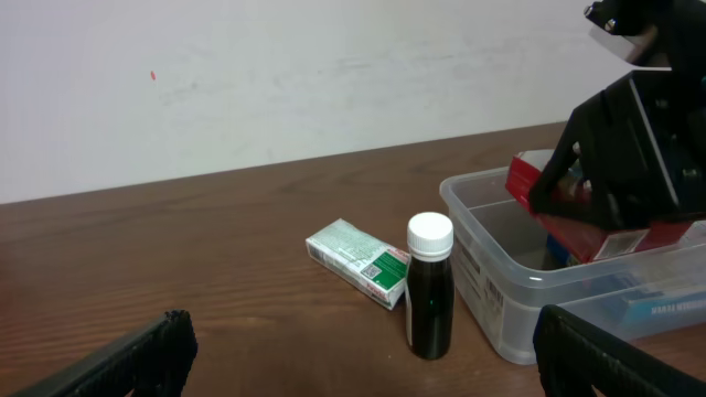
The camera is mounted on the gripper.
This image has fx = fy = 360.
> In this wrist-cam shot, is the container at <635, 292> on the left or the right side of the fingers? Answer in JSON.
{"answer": "right"}
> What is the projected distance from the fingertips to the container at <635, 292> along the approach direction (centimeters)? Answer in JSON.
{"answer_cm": 11.0}
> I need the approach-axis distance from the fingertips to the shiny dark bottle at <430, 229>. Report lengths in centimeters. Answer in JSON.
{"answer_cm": 12.6}
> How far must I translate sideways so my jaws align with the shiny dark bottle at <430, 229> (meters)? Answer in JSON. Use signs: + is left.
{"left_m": -0.048}
